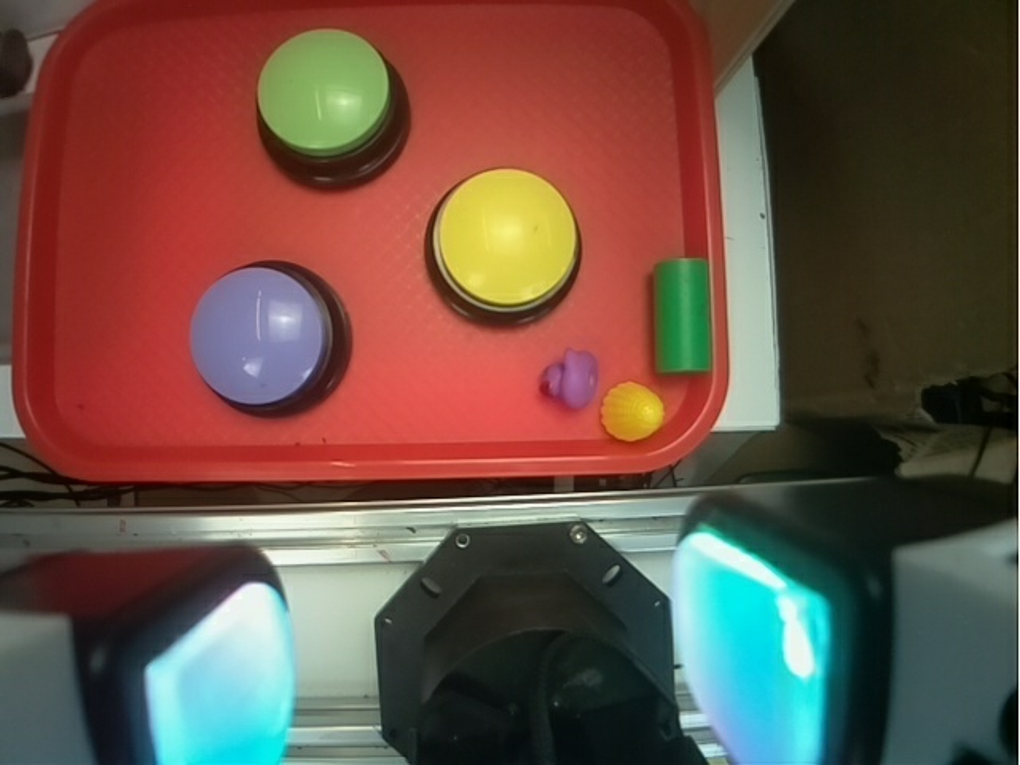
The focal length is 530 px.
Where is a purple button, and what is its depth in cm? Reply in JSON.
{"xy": [263, 335], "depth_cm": 26.7}
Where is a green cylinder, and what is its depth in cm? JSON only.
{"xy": [681, 313], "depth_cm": 28.1}
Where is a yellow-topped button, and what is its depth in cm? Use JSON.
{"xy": [506, 243], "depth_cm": 27.1}
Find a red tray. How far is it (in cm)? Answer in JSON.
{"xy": [145, 192], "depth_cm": 29.8}
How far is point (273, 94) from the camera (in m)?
0.271
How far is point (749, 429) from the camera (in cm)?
30.5
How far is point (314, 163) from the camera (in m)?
0.282
